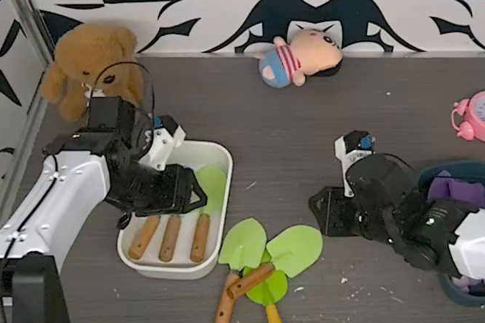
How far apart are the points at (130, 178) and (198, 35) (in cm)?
63.4
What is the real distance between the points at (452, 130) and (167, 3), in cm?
64.2
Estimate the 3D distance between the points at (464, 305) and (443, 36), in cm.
59.8
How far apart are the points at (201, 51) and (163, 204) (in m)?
0.547
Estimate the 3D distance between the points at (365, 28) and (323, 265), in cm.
54.3
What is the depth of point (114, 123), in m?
0.727
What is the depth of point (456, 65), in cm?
123.5
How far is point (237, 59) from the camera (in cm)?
125.4
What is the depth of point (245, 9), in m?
1.178
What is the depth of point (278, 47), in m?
1.161
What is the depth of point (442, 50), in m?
1.278
